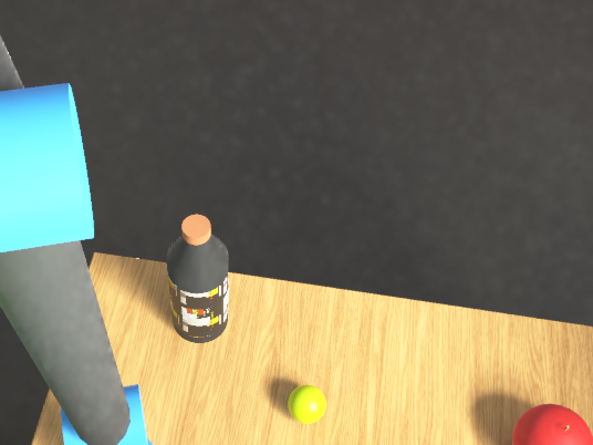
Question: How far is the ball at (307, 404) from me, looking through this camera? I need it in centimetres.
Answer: ~90.3 cm

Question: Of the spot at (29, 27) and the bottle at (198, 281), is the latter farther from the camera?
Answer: no

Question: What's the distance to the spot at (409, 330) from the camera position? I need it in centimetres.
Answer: ~101.4 cm

